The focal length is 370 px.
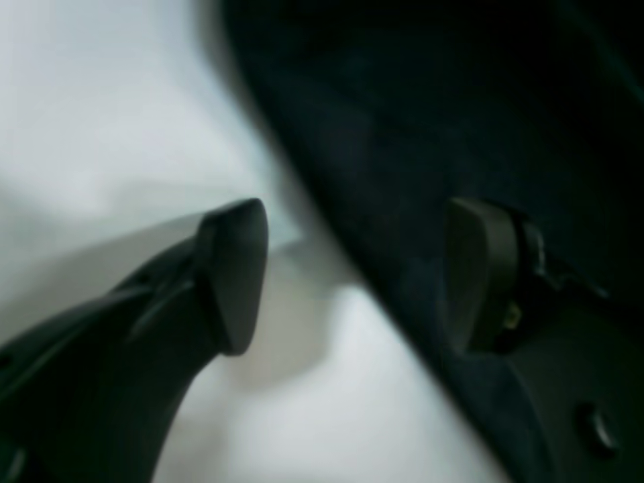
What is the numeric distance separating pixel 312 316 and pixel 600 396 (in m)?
0.087

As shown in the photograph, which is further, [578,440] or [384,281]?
[384,281]

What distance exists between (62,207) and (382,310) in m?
0.102

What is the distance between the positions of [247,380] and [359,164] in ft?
0.264

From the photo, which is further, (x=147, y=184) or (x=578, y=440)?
(x=147, y=184)

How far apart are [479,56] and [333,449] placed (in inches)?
6.34

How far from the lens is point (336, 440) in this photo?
131 millimetres

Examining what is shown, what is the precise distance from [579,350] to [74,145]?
130mm

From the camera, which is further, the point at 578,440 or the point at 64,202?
the point at 64,202

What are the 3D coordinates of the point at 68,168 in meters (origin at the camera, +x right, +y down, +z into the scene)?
(-0.068, -0.020, 0.107)

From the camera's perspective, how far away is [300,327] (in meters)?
0.127

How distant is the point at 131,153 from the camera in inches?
4.37

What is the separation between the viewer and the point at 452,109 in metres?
0.138

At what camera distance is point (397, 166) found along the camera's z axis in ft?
0.407

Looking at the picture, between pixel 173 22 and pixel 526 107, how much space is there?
0.422 ft

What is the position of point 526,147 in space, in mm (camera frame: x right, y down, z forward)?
(84, -38, 141)

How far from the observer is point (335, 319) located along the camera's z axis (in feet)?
0.428

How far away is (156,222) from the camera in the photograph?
0.113m

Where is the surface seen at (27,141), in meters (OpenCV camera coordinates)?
(-0.076, -0.026, 0.104)

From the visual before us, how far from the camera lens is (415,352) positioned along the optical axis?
14.0cm

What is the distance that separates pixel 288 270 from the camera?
126mm
